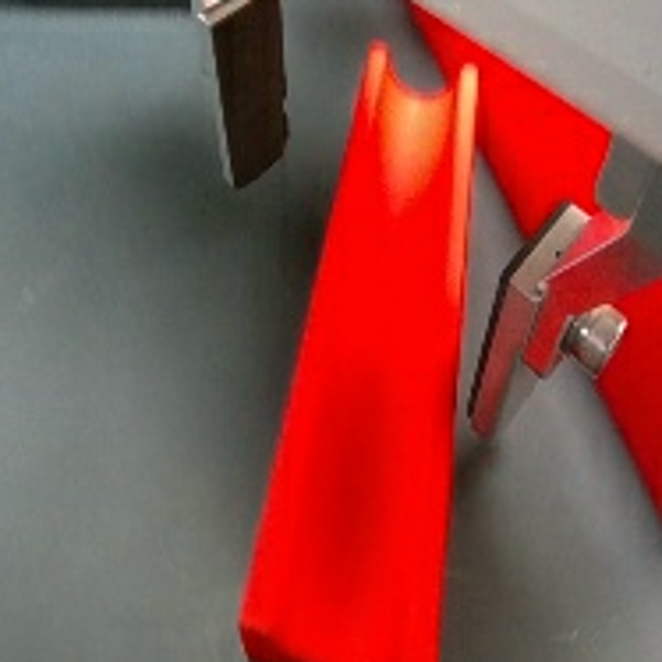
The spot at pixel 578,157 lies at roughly 15.9 centimetres from the camera.
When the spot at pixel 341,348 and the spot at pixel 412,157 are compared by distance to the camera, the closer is the spot at pixel 341,348.
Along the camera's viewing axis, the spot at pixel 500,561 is 13.3 centimetres out.
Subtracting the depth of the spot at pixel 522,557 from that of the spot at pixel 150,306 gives 3.2 centimetres.
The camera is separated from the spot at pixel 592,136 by 15.3 centimetres.
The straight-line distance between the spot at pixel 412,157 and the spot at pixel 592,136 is 5.3 centimetres.
